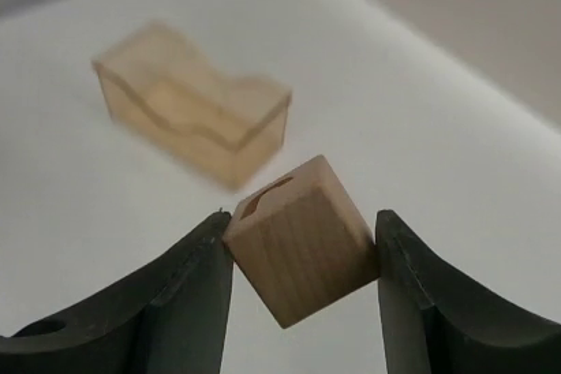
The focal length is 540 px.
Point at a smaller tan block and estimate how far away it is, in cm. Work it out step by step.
Position in the image: (299, 239)
Opposite edges: (247, 277), (356, 210)
Size in pixels = sqrt((356 - 247)^2 + (277 - 210)^2) = 128 px
True size: about 3.1 cm
Depth = focal length * true size / size in pixels = 540 * 3.1 / 128 = 13.1 cm
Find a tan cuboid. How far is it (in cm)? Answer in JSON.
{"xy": [220, 122], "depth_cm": 51.5}
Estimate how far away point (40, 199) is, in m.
0.438
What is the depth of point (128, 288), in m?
0.092
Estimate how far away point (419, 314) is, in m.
0.083
